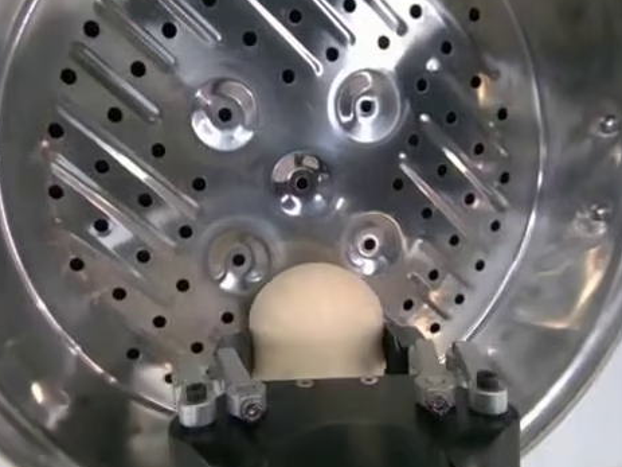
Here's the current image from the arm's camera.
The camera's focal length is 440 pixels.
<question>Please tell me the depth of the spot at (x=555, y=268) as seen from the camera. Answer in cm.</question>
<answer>Roughly 24.0 centimetres from the viewpoint.</answer>
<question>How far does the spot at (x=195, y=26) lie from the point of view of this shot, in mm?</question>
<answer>Somewhere near 202 millimetres.</answer>
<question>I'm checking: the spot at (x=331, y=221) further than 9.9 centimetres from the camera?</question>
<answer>Yes.</answer>
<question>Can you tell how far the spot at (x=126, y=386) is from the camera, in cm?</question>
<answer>Its depth is about 22.6 centimetres.</answer>
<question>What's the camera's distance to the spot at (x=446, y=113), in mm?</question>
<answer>Its depth is about 245 millimetres.</answer>
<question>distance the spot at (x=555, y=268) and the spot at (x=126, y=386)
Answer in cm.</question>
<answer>About 23.5 centimetres, straight-line.</answer>
